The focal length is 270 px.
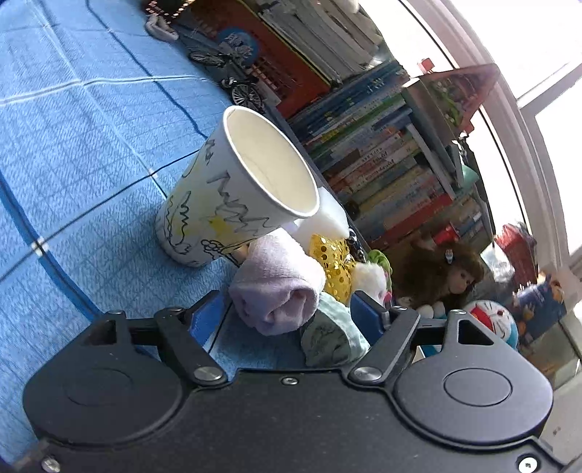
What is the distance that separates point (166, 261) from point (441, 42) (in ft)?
2.726

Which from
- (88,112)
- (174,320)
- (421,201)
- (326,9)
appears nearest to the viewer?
(174,320)

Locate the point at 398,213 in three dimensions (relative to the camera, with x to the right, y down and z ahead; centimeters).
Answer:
(25.8, -4.1, 61.1)

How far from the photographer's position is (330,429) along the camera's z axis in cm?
4.3

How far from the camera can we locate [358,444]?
1.50 inches

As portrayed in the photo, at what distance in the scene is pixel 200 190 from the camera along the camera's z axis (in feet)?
0.441

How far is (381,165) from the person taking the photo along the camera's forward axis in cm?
56.7

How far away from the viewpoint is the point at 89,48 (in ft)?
0.569

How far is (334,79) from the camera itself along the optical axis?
442mm

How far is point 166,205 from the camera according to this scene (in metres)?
0.161

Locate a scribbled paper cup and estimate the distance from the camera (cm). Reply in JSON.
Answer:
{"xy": [236, 189], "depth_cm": 12.4}

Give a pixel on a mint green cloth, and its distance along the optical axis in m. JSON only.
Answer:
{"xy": [331, 338], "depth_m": 0.196}

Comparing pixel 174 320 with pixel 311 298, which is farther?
pixel 311 298

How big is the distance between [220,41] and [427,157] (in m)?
0.507

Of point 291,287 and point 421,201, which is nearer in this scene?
point 291,287

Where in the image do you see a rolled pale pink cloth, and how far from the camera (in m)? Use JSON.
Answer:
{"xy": [279, 291], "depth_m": 0.157}

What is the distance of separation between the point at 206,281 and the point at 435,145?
0.556 meters

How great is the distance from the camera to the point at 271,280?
6.45 inches

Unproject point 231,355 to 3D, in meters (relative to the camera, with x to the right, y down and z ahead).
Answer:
(-0.038, 0.081, 0.160)

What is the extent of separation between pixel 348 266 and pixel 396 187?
1.233ft
